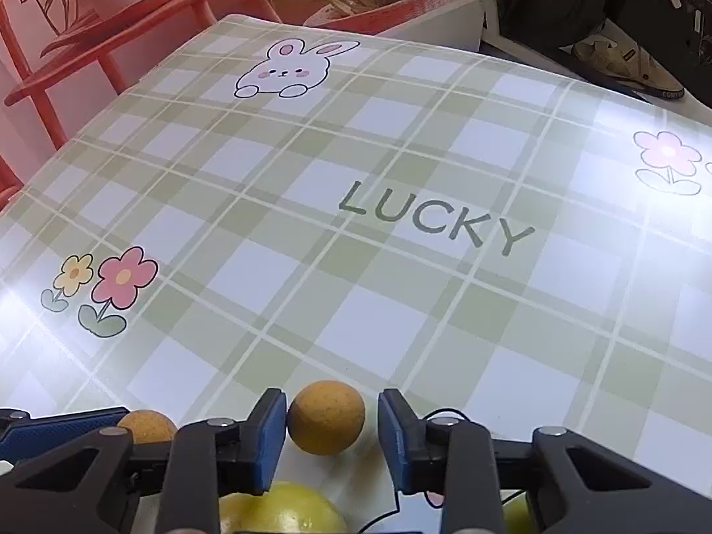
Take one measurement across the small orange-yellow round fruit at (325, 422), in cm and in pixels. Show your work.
Physical span ~ 2.4 cm
Endpoints: (322, 455), (331, 379)
Apparent span = sqrt((331 - 322)**2 + (455 - 379)**2) = 77 px
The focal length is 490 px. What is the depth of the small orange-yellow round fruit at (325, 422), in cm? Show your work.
Distance from the camera = focal length * physical span / apparent span = 490 * 2.4 / 77 = 15.3 cm
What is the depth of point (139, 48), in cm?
67.2
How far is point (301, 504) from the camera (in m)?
0.122
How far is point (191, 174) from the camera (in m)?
0.275
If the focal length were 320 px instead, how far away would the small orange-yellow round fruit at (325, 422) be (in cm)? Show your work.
Distance from the camera = focal length * physical span / apparent span = 320 * 2.4 / 77 = 10.0 cm
